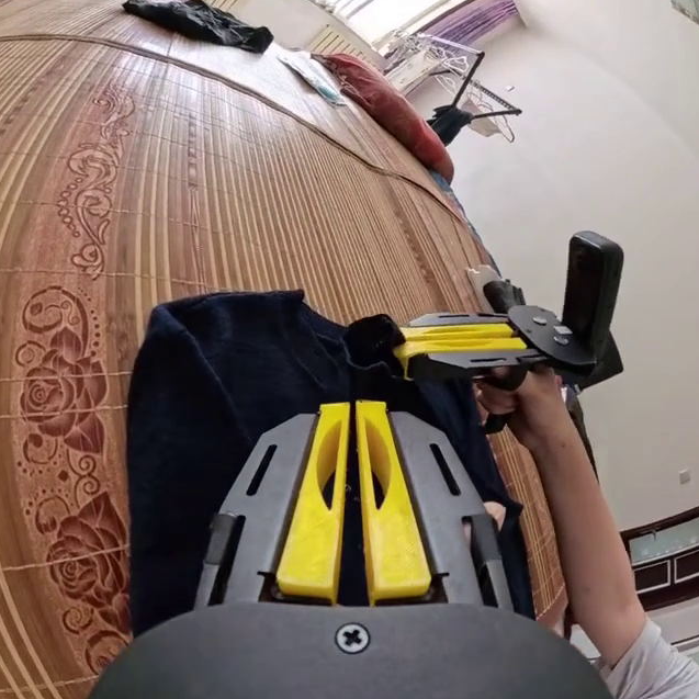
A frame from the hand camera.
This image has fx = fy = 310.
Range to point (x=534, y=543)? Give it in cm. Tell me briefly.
56.5 cm or so.
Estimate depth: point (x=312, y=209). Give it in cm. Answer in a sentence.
Point (x=312, y=209) sits about 49.9 cm away.
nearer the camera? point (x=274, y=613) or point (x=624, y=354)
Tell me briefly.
point (x=274, y=613)
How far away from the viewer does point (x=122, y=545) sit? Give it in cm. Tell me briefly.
About 13.9 cm from the camera.
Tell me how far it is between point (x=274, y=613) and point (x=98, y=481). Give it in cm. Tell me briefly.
roughly 18.8 cm
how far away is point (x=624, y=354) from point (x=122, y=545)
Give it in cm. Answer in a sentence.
They're about 406.7 cm apart.
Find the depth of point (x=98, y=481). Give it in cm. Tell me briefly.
14.9 cm, roughly.
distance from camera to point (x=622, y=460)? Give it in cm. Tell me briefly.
About 261.1 cm from the camera.
